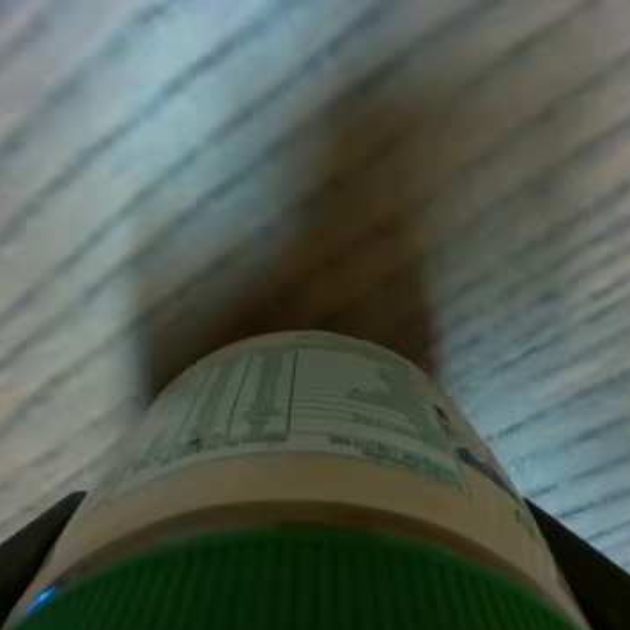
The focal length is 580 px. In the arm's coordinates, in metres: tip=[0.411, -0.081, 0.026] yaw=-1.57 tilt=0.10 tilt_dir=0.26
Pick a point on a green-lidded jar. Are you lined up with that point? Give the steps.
Green-lidded jar: pixel (303, 510)
Where the gripper would land: (308, 432)
Offset right in the picture ~ 0.001 m
Offset up in the picture ~ 0.025 m (as if seen from straight overhead; perspective puts the point's pixel below the landing spot)
Picture right, in the arm's axes = (cos(yaw), sin(yaw)) = (cos(-1.57), sin(-1.57)) = (0.001, -1.000)
Picture up, in the arm's axes = (-sin(yaw), cos(yaw)) = (1.000, 0.001)
Move = offset right * picture right + offset up * picture up = 0.001 * (0.001, -1.000) + 0.025 * (1.000, 0.001) = (0.025, -0.001) m
Target = tip + move = (0.411, -0.081) + (0.025, -0.001) = (0.436, -0.082) m
Distance to move = sqrt(0.025**2 + (-0.001)**2) = 0.025 m
Lined up (within 0.02 m)? 0.025 >= 0.02, so no
